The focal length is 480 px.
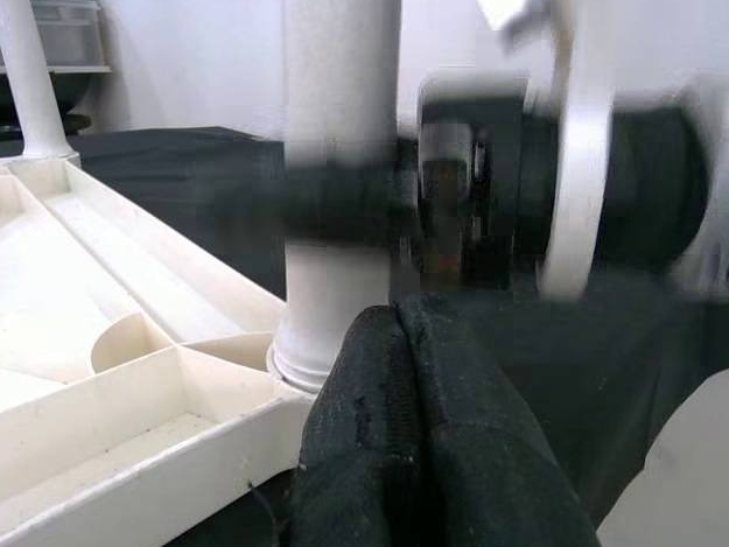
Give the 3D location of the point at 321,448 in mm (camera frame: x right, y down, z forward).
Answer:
(-6, 22, 61)

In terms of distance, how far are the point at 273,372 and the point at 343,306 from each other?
0.05 metres

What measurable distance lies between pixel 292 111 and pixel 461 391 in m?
0.10

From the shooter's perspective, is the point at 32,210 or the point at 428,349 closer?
the point at 428,349

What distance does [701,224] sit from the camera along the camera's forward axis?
0.393 ft

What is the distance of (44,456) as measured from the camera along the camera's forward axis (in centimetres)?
17.0

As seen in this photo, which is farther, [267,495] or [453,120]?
[267,495]

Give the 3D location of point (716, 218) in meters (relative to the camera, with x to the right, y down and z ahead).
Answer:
(0.090, -0.014, 0.120)

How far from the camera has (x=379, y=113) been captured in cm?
12.8

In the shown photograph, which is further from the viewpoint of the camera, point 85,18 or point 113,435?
point 85,18

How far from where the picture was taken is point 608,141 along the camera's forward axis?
11.1 cm

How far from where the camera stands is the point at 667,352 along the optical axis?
32.0 centimetres

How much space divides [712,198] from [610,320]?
253 mm

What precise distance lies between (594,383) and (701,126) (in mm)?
198

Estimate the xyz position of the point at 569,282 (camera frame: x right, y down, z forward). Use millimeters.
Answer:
(52, 2, 121)

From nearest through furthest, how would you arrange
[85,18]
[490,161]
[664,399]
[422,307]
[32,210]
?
[422,307] < [490,161] < [664,399] < [32,210] < [85,18]

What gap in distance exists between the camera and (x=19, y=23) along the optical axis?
460 millimetres

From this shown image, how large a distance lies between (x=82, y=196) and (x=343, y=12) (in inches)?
17.50

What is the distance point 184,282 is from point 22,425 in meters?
0.14

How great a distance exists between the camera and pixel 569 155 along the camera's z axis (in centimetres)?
11.1

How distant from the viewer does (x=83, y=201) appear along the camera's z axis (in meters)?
0.47

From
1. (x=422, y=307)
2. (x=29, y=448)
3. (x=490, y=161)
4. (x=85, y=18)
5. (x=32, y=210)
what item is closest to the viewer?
(x=422, y=307)

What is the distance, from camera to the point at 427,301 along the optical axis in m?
0.09
